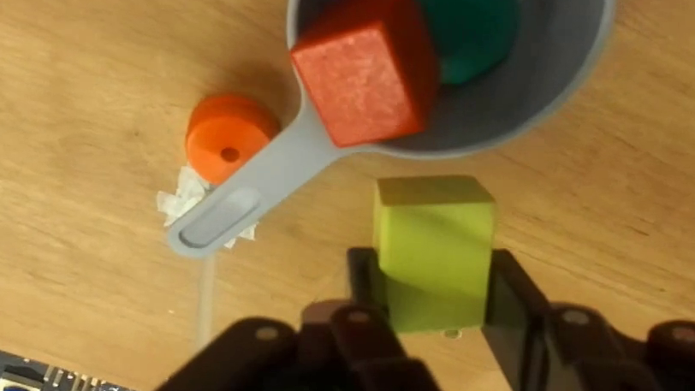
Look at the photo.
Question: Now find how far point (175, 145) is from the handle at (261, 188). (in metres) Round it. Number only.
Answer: 0.08

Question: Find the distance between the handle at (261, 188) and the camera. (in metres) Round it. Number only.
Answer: 0.21

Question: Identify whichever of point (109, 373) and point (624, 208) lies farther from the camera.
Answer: point (109, 373)

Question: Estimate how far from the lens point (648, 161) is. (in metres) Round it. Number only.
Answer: 0.27

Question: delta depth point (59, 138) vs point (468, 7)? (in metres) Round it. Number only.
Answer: 0.07

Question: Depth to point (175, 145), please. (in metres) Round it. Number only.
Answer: 0.27

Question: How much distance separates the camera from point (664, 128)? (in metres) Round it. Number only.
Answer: 0.26

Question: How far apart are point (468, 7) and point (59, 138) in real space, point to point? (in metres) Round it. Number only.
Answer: 0.18

